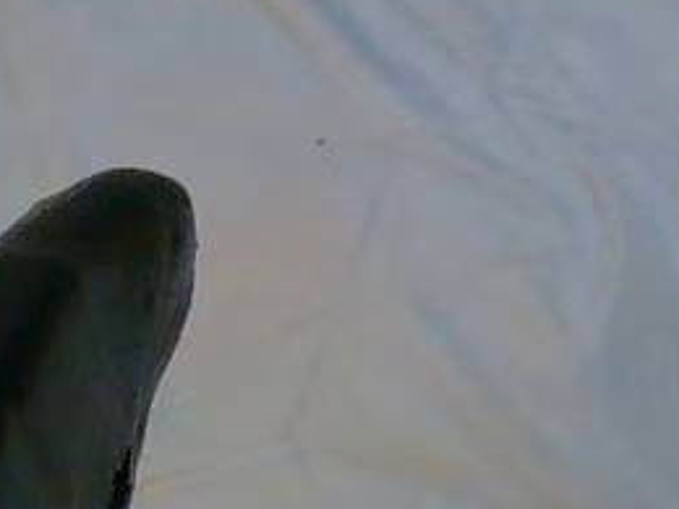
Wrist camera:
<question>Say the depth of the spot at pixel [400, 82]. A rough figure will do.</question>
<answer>32 cm</answer>
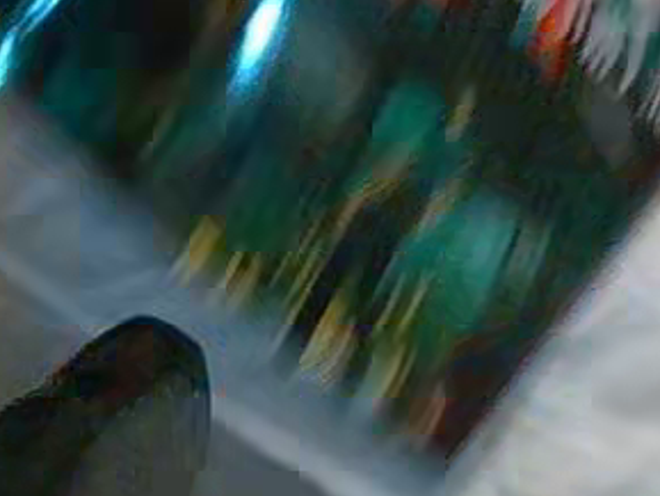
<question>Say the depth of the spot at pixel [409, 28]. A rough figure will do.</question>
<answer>25 cm</answer>
